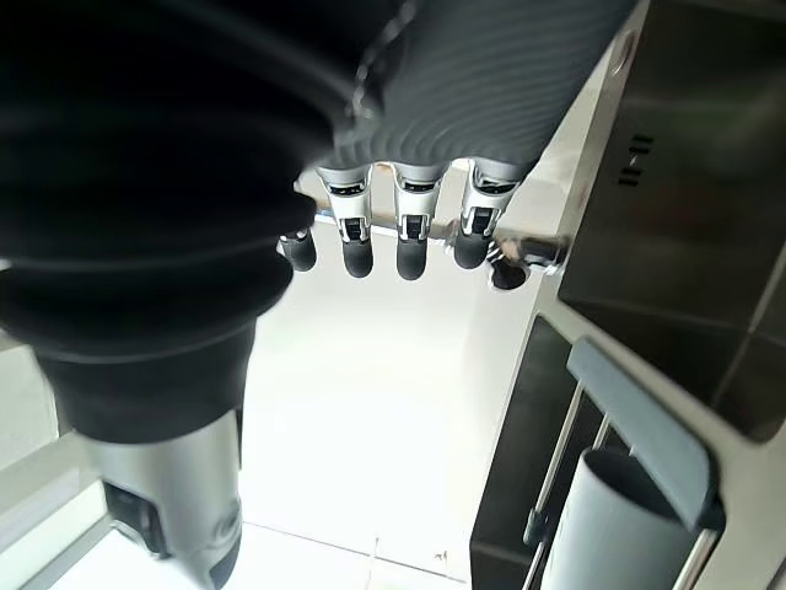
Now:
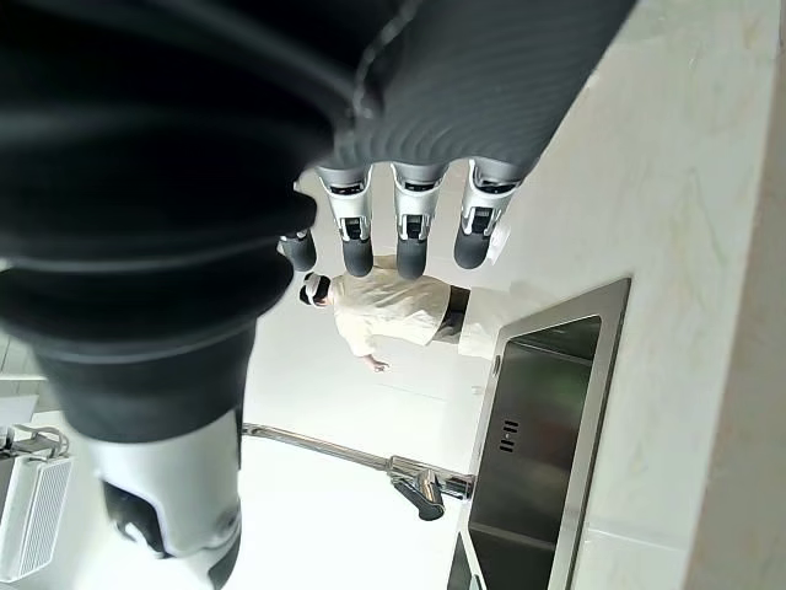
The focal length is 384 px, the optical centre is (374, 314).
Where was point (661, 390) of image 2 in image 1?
out of view
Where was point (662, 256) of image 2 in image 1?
out of view
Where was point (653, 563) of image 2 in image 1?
out of view
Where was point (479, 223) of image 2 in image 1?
on the gripper
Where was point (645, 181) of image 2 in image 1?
out of view
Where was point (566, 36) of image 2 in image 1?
on the gripper
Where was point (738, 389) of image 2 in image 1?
out of view
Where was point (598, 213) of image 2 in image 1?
out of view
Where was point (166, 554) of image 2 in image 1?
on the gripper
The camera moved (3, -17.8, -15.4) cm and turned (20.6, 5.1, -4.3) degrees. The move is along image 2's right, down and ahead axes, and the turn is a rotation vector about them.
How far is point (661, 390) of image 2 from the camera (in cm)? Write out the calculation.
In image 1: out of view, so can't triangulate
Depth by eye: about 23.7 cm
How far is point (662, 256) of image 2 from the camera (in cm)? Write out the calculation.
In image 1: out of view, so can't triangulate
Depth by eye: about 26.8 cm
